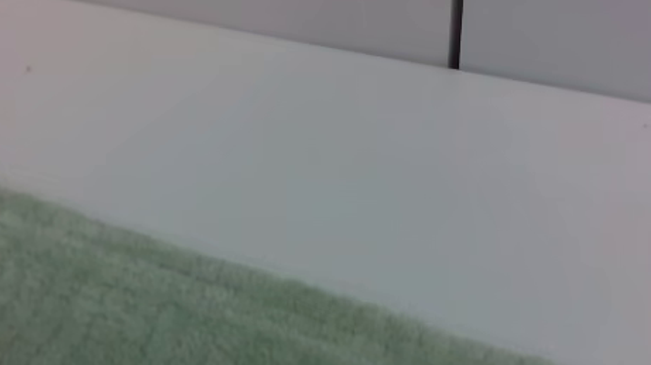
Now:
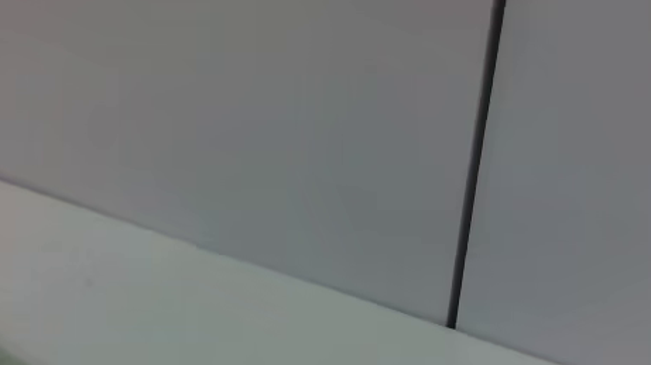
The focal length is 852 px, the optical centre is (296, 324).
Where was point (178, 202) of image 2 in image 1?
out of view
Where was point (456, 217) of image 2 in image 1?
out of view
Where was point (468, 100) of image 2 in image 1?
out of view
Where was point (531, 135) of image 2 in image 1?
out of view
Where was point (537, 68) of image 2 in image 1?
out of view
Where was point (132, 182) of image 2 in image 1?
out of view
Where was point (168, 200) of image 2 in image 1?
out of view
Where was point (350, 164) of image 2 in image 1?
out of view
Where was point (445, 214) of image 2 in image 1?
out of view
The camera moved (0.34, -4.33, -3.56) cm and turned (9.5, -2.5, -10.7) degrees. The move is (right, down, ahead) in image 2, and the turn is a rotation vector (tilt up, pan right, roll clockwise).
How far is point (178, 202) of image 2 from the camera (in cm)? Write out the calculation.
Same point in image 1: out of view, so can't triangulate
Estimated depth: about 39.0 cm
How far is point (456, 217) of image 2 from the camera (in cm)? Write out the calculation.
Same point in image 1: out of view, so can't triangulate
Estimated depth: about 32.2 cm
